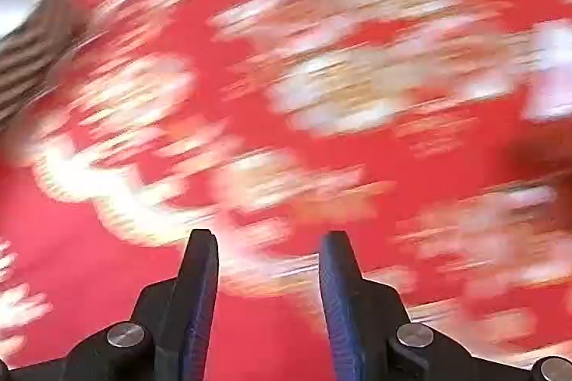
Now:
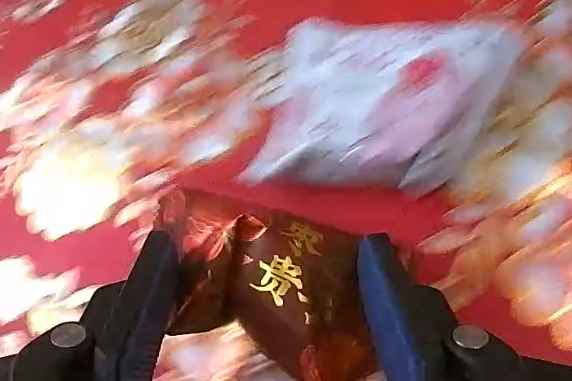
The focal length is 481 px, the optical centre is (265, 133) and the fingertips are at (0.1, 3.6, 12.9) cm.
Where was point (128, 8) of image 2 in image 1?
out of view
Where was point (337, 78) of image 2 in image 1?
out of view
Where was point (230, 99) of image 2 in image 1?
[495, 59]
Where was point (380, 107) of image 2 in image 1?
out of view
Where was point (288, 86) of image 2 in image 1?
[550, 60]
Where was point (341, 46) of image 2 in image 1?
out of view
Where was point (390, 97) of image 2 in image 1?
out of view
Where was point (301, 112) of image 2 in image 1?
[570, 77]
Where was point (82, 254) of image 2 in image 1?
[360, 154]
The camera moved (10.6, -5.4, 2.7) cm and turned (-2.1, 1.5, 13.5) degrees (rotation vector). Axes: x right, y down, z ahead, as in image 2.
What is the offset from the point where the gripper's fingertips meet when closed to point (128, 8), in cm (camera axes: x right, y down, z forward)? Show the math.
Same point in image 1: out of view, so can't triangulate
Depth ≈ 23.6 cm
Right of the camera ≈ -7.1 cm
Down from the camera ≈ -6.4 cm
Offset = (right, down, depth) - fingertips = (-7.1, -6.4, 23.6) - (0.1, 3.6, 12.9) = (-7.2, -10.0, 10.7) cm
Would closing now pinch that exact spot? no
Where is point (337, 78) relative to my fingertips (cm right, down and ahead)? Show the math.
Same point in image 1: out of view, so can't triangulate
Depth ≈ 14.9 cm
Right of the camera = (x - centre x) * depth / focal length = (337 - 265) * 14.9 / 481 = 2.2 cm
Down from the camera = (y - centre y) * depth / focal length = (78 - 133) * 14.9 / 481 = -1.7 cm
Offset = (right, down, depth) - fingertips = (2.2, -1.7, 14.9) - (0.1, 3.6, 12.9) = (2.1, -5.3, 2.0) cm
Would closing now pinch that exact spot? no
